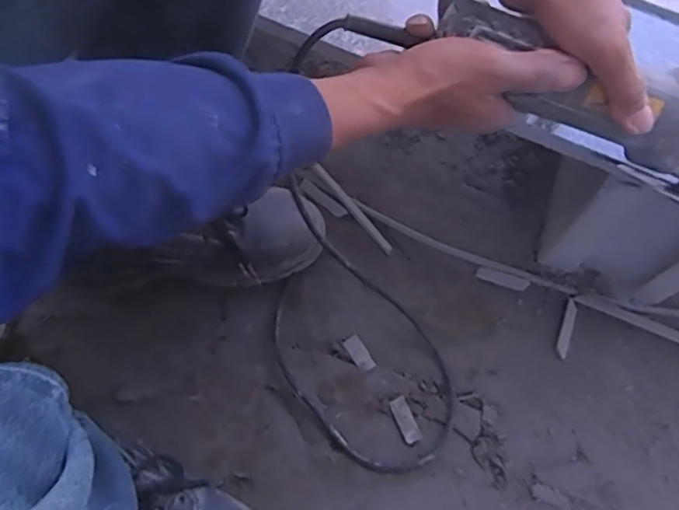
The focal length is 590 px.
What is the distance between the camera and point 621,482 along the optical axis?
0.594 m

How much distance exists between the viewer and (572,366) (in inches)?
24.75

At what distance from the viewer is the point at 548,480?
0.593m

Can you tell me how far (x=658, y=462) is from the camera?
1.968 feet

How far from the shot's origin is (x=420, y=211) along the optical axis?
722 millimetres

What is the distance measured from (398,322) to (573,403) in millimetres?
199

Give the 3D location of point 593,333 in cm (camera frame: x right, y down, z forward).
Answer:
(27.9, 8.6, 64.6)

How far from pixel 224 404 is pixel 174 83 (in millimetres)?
363

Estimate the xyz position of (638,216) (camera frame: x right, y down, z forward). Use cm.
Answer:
(29.0, -3.7, 57.1)

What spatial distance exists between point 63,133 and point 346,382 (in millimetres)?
409

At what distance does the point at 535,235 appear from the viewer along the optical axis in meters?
0.717

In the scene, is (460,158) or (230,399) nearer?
(230,399)

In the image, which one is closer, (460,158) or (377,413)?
(377,413)

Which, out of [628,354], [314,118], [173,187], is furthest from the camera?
[628,354]

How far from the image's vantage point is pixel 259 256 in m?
0.611

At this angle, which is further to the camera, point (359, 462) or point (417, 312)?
point (417, 312)

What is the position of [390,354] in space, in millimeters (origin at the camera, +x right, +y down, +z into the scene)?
(54, 105, 622)

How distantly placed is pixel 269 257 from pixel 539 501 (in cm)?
36.5

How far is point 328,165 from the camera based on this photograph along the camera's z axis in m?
0.733

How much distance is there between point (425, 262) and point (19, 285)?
1.631 ft

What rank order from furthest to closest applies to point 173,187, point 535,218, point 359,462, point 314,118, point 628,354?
point 535,218, point 628,354, point 359,462, point 314,118, point 173,187

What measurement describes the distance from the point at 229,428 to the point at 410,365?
195 mm

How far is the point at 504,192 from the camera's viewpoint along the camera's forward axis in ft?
2.428
